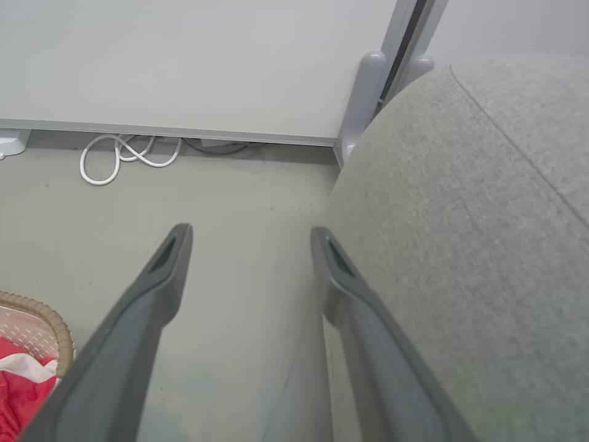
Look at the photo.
Input: Along the viewing direction, how far away is the spot at pixel (x=555, y=245) in centimetres?
Output: I'd say 11.9 centimetres.
Input: For this image, determine the depth of the spot at pixel (x=305, y=121). Use centimetres.
Output: I'd estimate 56.7 centimetres.
Input: Which of these is closer to the viewer: the spot at pixel (x=36, y=97) or the spot at pixel (x=319, y=376)?
Output: The spot at pixel (x=319, y=376) is closest.
Input: What distance separates the spot at pixel (x=36, y=97) from the spot at pixel (x=319, y=376) in centimetres?
Output: That's roughly 65.2 centimetres.
Input: Camera distance of the spot at pixel (x=477, y=47) in centimetres?
Output: Its depth is about 49.5 centimetres.
